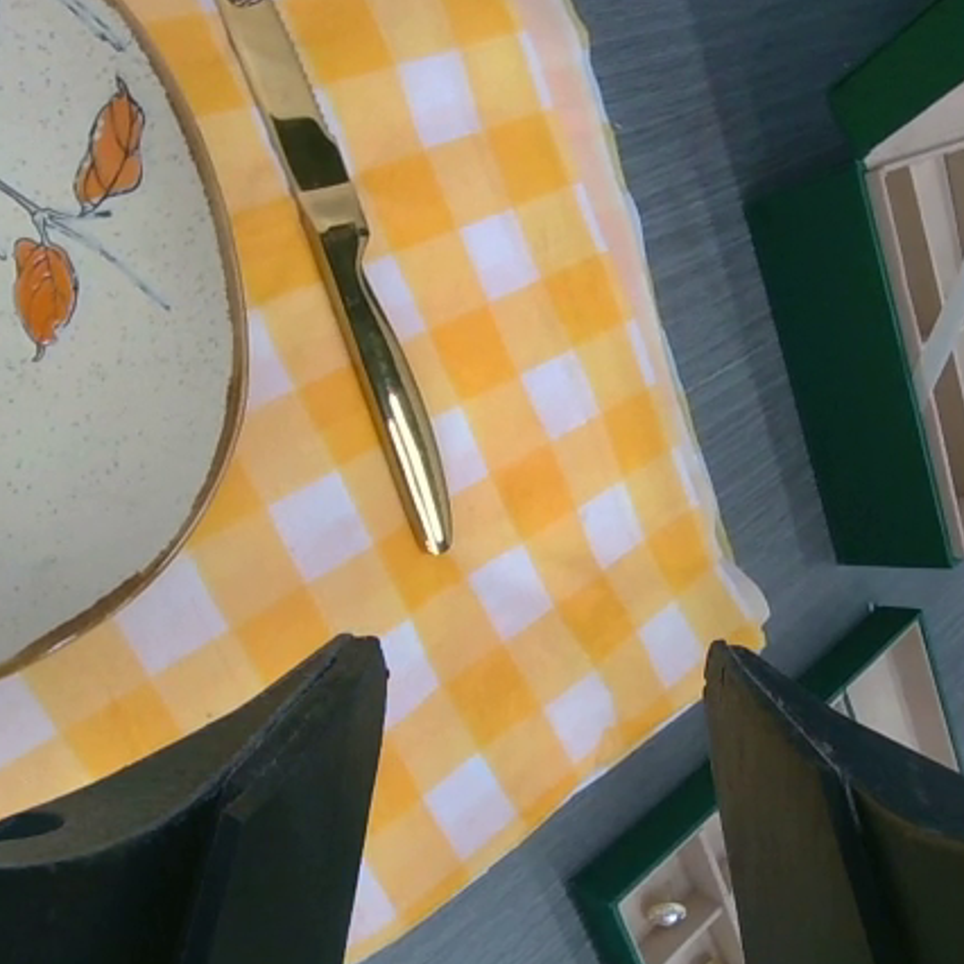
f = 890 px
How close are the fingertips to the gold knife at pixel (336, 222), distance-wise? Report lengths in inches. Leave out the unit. 7.0
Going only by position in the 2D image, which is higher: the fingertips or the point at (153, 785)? the fingertips
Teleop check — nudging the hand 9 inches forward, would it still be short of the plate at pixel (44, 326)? nope
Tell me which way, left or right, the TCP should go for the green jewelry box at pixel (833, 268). right
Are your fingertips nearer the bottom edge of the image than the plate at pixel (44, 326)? yep
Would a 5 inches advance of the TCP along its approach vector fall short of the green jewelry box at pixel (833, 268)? yep
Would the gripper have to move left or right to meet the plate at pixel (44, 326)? left
